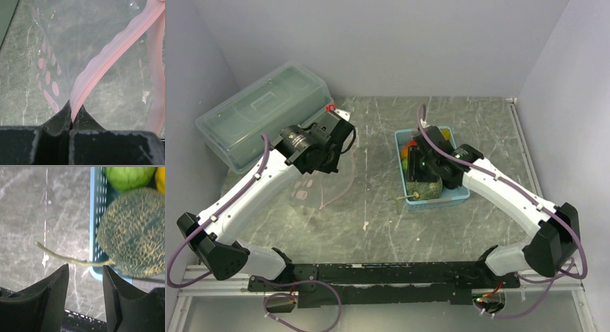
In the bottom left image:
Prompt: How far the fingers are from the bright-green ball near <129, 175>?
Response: 13.1 centimetres.

